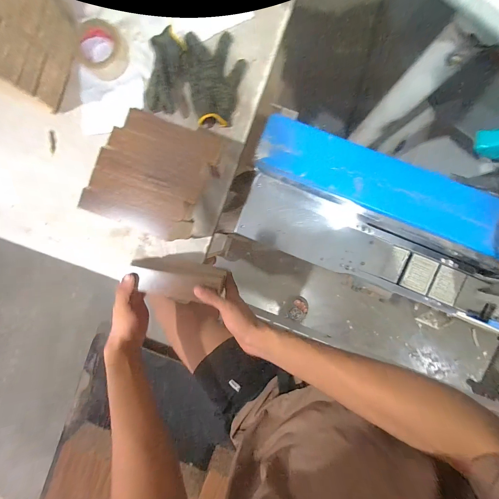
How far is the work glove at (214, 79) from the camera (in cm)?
53.0
